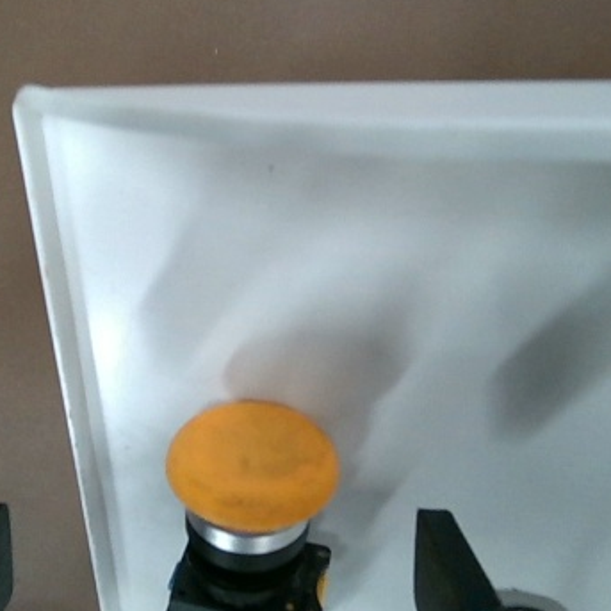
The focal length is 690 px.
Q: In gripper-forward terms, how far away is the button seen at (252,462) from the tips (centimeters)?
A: ~0.7 cm
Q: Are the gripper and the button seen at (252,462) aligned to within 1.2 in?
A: yes
